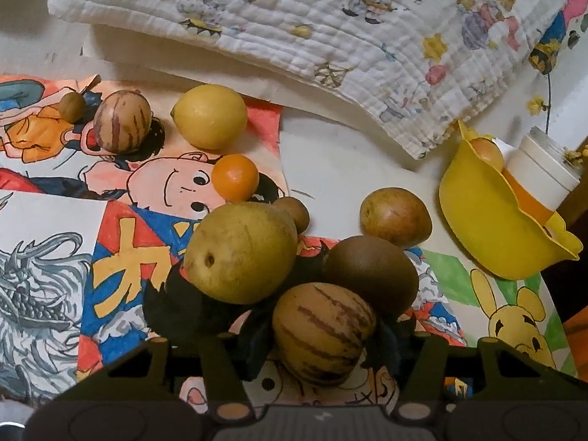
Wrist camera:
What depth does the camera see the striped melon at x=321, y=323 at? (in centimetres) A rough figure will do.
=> About 12 cm.
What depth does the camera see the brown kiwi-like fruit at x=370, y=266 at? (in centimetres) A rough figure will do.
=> About 17 cm.
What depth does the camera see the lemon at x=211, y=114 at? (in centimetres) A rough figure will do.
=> About 21 cm.
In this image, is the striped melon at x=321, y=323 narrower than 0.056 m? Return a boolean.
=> True
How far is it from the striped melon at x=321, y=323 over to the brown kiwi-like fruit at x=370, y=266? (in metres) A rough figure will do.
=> About 0.06 m, straight-line.
